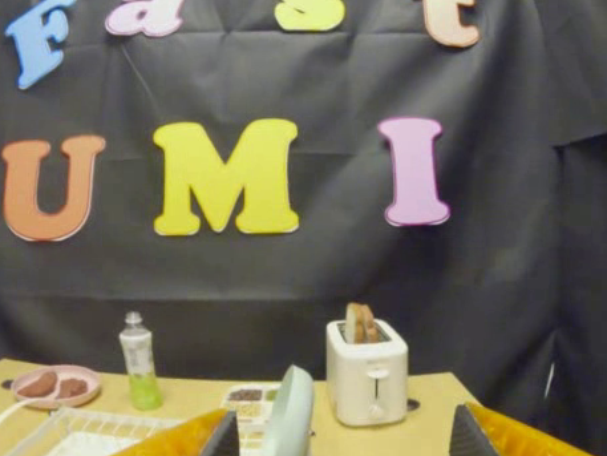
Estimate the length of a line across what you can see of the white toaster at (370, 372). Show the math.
Physical size ≈ 13.5 cm
Edge pixels: (326, 372), (407, 372)
Size in the image = 407 - 326 = 81 px
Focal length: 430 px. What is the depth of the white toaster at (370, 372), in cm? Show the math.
Distance = focal length × physical size / size in the image = 430 × 13.5 / 81 = 71.7 cm
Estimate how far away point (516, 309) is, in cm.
105.7
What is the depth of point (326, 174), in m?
1.01
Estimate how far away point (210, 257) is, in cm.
96.4
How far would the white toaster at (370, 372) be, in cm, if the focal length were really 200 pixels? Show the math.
Distance = focal length × physical size / size in the image = 200 × 13.5 / 81 = 33.3 cm
